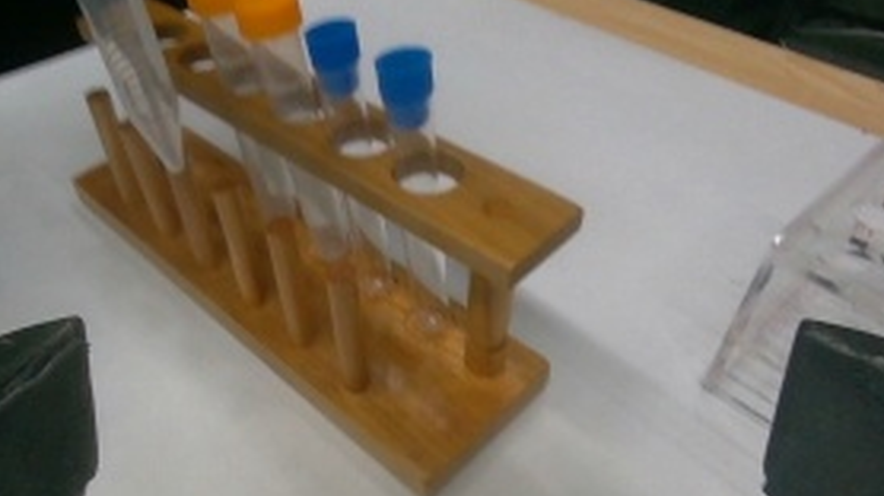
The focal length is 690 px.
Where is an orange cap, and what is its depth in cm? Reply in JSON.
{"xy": [268, 11], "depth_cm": 21.3}
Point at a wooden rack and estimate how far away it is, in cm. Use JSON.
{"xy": [418, 392], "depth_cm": 24.4}
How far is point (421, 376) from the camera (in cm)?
24.9
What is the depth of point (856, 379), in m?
0.073
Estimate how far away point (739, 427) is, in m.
0.244
